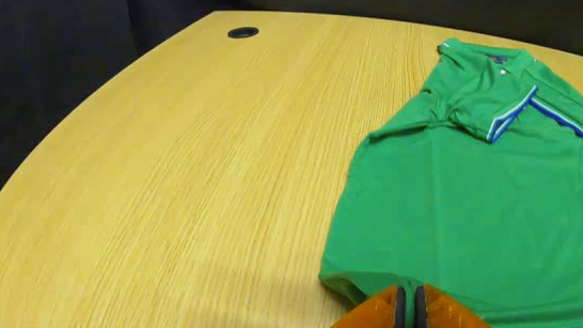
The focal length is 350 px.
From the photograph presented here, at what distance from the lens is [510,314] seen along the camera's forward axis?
0.491 ft

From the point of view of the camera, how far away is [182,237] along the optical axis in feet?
0.776

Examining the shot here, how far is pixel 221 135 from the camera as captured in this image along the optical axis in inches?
12.64

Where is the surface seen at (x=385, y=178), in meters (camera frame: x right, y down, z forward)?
(0.073, 0.013, 0.258)

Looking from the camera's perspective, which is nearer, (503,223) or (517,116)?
(503,223)

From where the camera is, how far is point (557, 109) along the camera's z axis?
11.55 inches

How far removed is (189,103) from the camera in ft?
1.216

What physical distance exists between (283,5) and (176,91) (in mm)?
362

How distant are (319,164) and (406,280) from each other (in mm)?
130

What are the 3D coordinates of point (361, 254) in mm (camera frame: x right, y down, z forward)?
(42, 67, 211)

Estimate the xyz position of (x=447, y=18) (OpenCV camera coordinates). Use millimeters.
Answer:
(275, -317, 542)

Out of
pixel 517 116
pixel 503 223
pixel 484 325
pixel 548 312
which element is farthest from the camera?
pixel 517 116

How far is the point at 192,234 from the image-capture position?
23.8 cm

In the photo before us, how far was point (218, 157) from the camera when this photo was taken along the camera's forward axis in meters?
0.298

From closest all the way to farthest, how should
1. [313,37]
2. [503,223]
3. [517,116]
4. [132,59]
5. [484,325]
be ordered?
1. [484,325]
2. [503,223]
3. [517,116]
4. [313,37]
5. [132,59]

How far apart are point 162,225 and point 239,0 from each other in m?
0.581

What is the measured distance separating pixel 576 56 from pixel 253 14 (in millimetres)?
654

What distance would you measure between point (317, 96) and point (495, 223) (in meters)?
0.233

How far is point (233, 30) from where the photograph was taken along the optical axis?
0.554 m

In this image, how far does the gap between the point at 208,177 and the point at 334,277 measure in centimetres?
14.0

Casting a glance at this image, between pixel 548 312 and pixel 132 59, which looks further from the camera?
pixel 132 59

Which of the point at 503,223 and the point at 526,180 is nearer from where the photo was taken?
the point at 503,223

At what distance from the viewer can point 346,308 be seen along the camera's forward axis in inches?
7.29
